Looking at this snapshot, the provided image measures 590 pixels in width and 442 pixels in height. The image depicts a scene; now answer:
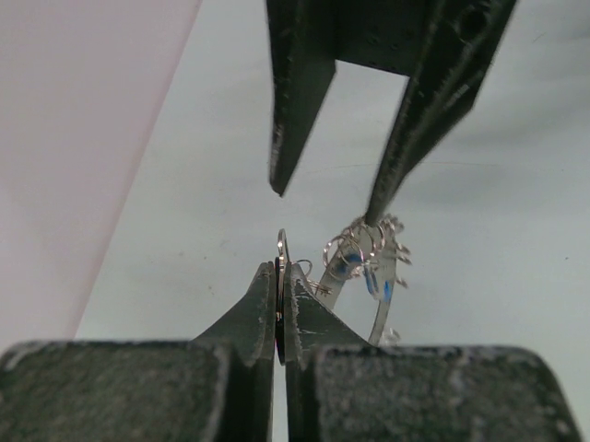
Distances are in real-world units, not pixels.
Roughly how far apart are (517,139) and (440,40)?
31.6 cm

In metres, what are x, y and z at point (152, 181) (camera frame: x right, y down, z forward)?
(-0.253, -0.069, 0.698)

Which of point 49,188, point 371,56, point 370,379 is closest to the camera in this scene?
point 370,379

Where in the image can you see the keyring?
[379,276]

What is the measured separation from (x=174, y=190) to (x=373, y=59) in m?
0.53

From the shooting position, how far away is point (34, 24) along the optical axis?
0.58 metres

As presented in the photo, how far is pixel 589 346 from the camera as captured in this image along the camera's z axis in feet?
1.02

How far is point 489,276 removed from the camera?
1.202ft

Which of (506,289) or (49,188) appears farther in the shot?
(49,188)

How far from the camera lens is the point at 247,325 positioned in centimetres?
8.6

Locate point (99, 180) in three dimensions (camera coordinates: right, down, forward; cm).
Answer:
(-34.5, -7.2, 68.8)

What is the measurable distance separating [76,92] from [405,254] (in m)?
0.58

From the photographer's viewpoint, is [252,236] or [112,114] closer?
[252,236]

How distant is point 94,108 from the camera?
66.9cm

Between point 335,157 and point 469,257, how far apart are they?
206 mm

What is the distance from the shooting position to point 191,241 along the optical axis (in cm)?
59.3

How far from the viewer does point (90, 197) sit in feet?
2.23

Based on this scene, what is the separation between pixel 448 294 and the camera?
37.9 cm
